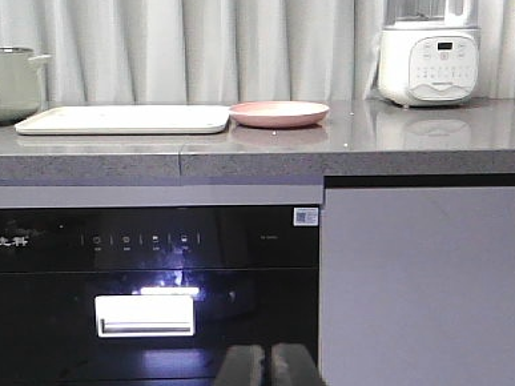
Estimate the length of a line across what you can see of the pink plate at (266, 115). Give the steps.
Physical size ≈ 17.8 cm
Opposite edges: (230, 115), (325, 115)
Apparent size = 325 - 230 = 95 px
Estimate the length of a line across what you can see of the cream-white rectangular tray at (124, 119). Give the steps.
Physical size ≈ 38.6 cm
Opposite edges: (24, 119), (226, 119)
Apparent size = 226 - 24 = 202 px
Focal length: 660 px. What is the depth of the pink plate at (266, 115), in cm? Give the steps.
Distance from the camera = focal length · physical size / apparent size = 660 · 17.8 / 95 = 123.7 cm
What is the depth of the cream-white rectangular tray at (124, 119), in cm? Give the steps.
Distance from the camera = focal length · physical size / apparent size = 660 · 38.6 / 202 = 126.1 cm
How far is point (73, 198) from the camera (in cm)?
105.6
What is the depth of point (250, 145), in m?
1.075
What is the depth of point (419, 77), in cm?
141.3
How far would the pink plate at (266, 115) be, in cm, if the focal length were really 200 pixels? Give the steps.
Distance from the camera = focal length · physical size / apparent size = 200 · 17.8 / 95 = 37.5 cm
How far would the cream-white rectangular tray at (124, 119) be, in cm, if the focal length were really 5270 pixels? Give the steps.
Distance from the camera = focal length · physical size / apparent size = 5270 · 38.6 / 202 = 1007.0 cm
